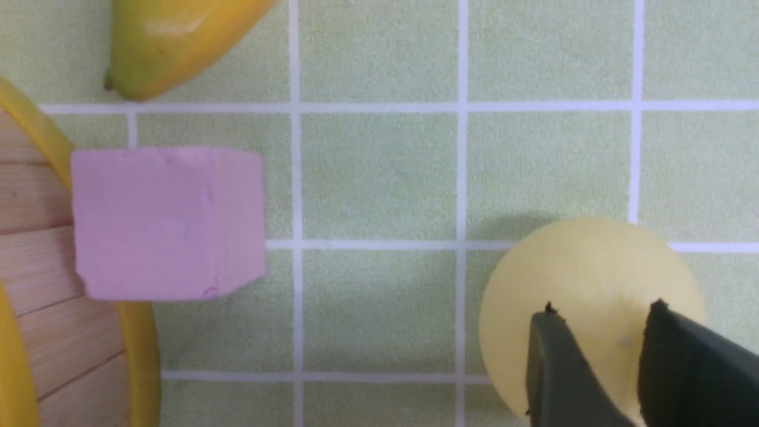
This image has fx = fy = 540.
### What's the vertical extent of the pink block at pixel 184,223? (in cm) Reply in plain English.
The pink block at pixel 184,223 rises 3.6cm from the work surface.

